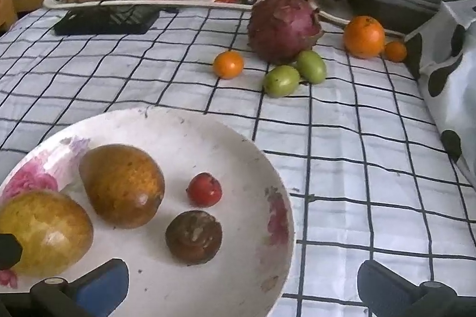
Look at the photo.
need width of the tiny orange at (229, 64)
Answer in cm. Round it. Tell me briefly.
I'd say 3 centimetres.

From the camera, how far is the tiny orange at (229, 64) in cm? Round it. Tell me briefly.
It's 33 centimetres away.

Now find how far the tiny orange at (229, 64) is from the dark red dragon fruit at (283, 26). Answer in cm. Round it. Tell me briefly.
It's about 7 centimetres.

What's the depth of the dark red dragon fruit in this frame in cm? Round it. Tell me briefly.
I'd estimate 32 centimetres.

